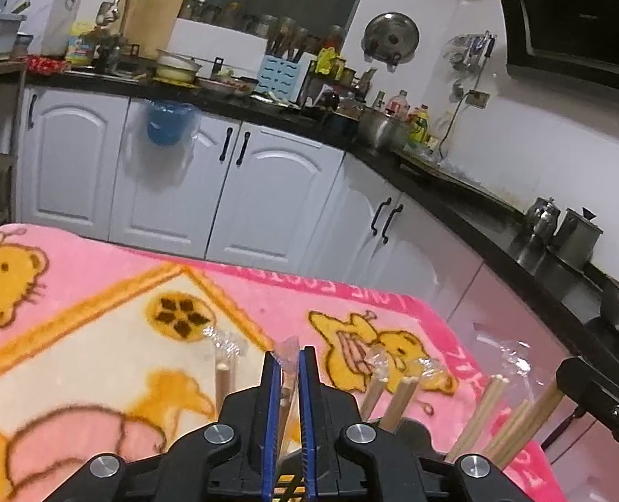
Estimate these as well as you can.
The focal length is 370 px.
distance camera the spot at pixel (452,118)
1.63 meters

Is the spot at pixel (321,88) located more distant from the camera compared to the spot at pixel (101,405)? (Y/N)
Y

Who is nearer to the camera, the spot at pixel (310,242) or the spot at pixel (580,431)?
the spot at pixel (580,431)

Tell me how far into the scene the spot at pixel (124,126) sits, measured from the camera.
1.12 meters

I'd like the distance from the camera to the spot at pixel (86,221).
1.25 meters

